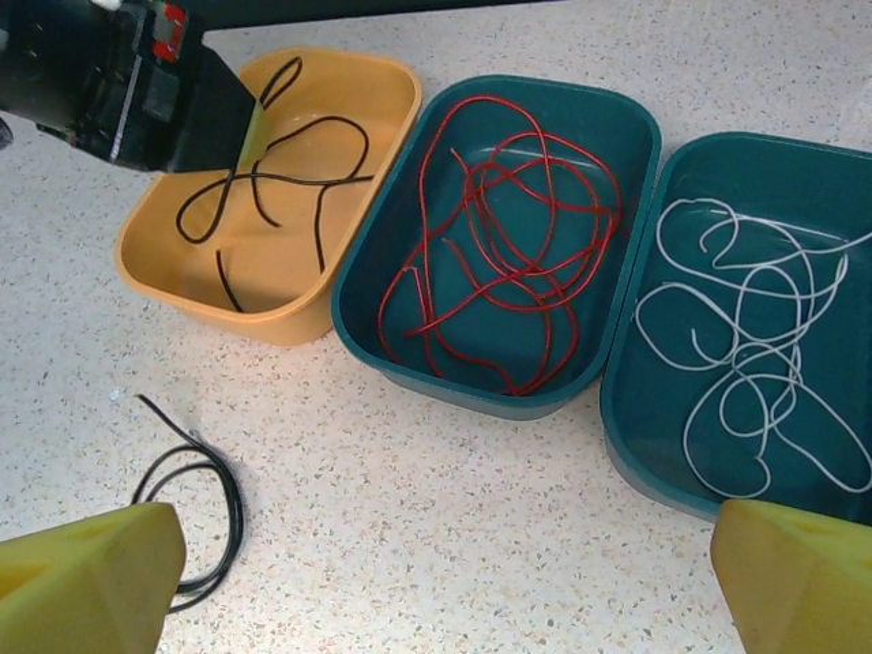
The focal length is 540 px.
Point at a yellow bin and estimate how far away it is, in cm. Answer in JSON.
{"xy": [243, 252], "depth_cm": 42.2}
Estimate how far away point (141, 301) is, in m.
0.417
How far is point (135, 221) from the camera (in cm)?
36.9
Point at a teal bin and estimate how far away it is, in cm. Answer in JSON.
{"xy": [604, 121], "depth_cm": 38.5}
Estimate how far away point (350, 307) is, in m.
0.330
